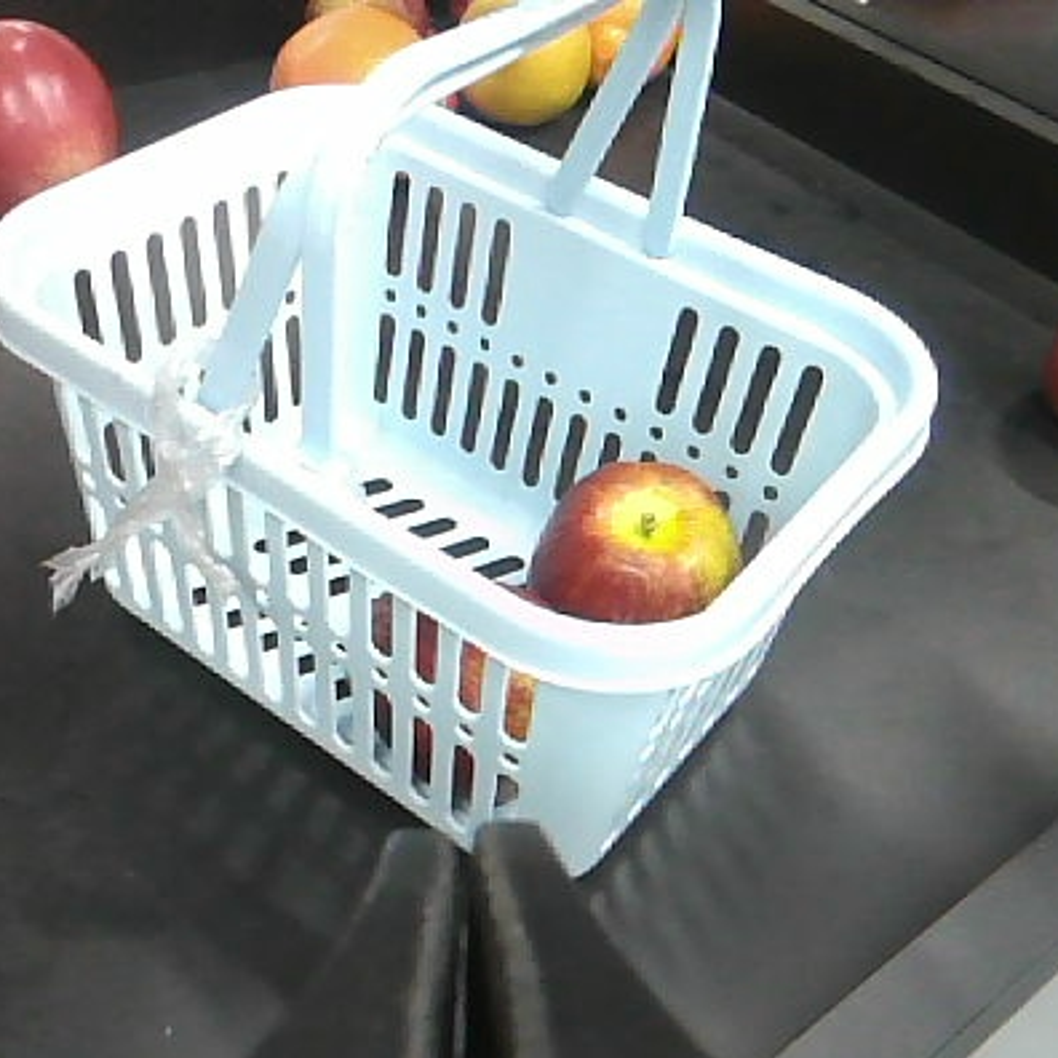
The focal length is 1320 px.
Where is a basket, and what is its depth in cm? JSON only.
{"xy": [340, 327], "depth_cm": 32.3}
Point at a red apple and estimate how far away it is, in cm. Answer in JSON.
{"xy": [12, 100], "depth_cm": 63.3}
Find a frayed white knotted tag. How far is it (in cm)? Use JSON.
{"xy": [191, 452], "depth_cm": 35.1}
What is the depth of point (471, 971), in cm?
9.9
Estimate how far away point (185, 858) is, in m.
0.438
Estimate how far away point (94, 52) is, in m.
0.786
